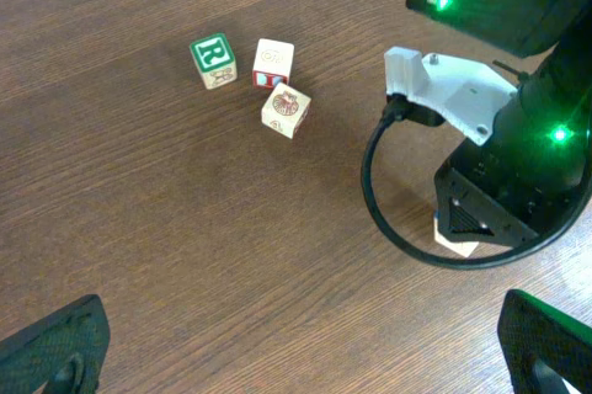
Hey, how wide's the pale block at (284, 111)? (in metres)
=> Maybe 0.033m.
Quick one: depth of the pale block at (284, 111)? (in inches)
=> 12.7in.
